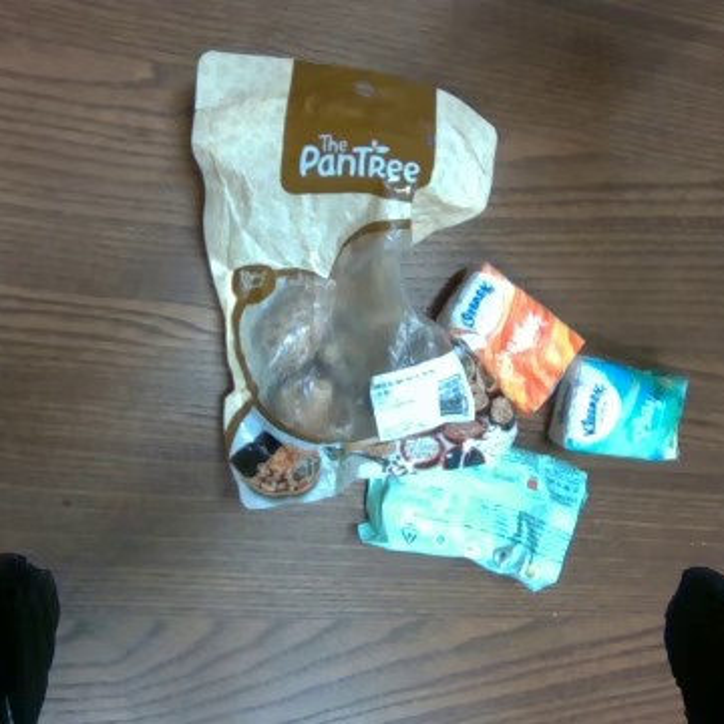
<question>How far left/right must the TCP travel to sit in line with the tan Pantree pouch at (x=344, y=153)? A rough figure will do.</question>
<answer>4 millimeters left</answer>
<question>How far left/right must the TCP travel to sit in line with the light-green packet at (x=487, y=513)? A rough figure will do.</question>
<answer>71 millimeters right</answer>
<question>How far left/right must the TCP travel to sit in line with the orange packet at (x=501, y=322)? A rough figure will do.</question>
<answer>78 millimeters right</answer>
<question>what's the forward distance to the orange packet at (x=501, y=322) from the fingertips along the gripper's axis
A rough figure will do.</question>
<answer>about 251 millimeters</answer>
<question>Estimate how far from the lens the tan Pantree pouch at (x=344, y=153) is. A rough figure will do.</question>
<answer>about 287 millimeters</answer>
